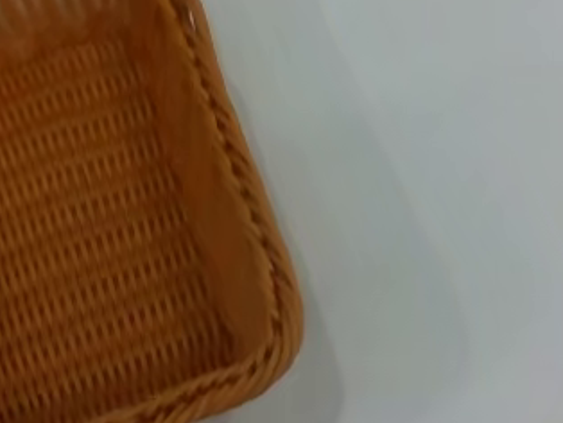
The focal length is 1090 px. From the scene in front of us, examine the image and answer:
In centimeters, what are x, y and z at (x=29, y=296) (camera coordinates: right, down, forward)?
(-12.3, 4.1, 52.3)

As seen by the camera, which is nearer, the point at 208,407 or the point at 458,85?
the point at 208,407

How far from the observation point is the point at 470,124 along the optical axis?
54.5cm

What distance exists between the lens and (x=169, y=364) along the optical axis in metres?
0.497

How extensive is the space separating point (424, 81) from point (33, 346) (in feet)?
0.768

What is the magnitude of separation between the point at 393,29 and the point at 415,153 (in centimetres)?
7.6

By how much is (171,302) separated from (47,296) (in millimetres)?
62

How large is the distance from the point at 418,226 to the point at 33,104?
8.49 inches

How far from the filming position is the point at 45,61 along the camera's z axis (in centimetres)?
59.3

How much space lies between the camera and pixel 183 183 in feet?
1.771

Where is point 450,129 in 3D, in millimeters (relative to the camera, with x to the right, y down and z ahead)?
(82, -39, 545)

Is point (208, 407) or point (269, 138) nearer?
point (208, 407)

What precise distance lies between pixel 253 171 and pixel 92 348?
4.84 inches

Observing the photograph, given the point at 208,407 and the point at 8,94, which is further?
the point at 8,94

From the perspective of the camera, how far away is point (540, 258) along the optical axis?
0.506 metres

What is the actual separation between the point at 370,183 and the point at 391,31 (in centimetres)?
9.0

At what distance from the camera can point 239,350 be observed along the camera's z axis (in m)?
0.486

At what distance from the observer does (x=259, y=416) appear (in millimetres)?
487

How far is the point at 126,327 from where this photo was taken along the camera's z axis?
50.8 cm

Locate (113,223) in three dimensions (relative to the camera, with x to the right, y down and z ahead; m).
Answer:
(-0.083, 0.006, 0.538)

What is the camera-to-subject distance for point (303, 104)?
56.3 centimetres
